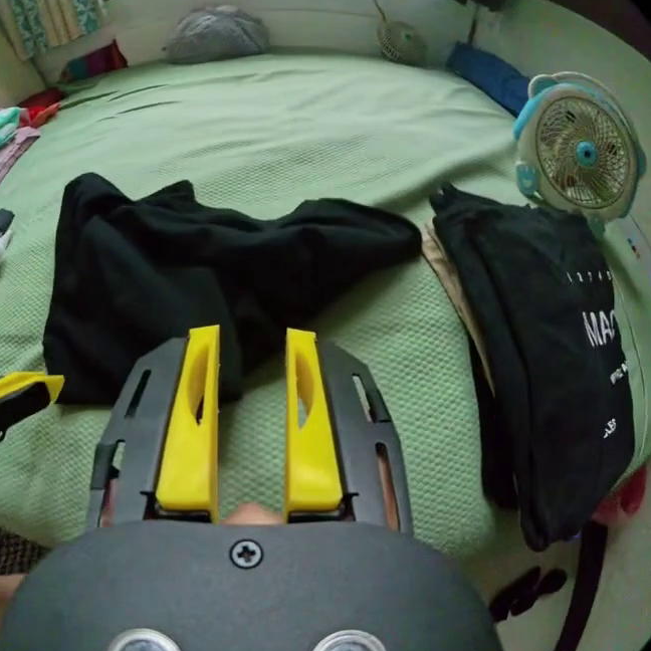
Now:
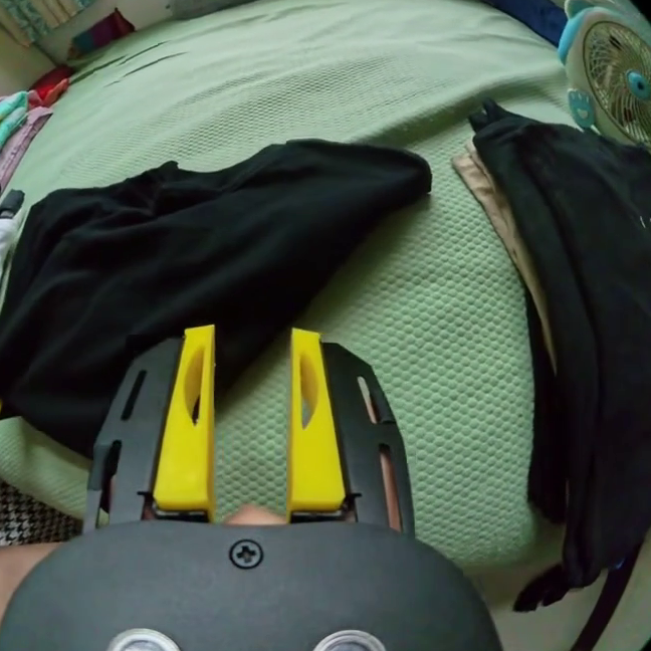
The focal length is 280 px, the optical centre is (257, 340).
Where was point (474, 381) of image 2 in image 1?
[432, 405]
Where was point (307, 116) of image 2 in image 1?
[297, 186]
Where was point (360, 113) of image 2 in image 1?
[341, 188]
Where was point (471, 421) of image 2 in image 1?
[432, 436]
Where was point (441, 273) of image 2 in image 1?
[404, 325]
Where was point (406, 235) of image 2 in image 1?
[377, 296]
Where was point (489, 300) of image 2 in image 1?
[441, 345]
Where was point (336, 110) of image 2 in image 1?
[321, 183]
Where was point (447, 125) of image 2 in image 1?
[411, 202]
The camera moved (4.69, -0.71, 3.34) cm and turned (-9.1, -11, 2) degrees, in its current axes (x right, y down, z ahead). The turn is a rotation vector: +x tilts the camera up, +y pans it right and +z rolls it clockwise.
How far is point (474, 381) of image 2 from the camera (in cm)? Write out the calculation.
Match in image 1: (432, 405)
Lens distortion: too large to triangulate
Depth ~ 14.5 cm
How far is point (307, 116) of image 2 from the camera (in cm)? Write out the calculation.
Match in image 1: (297, 186)
Lens distortion: too large to triangulate
Depth ~ 24.0 cm
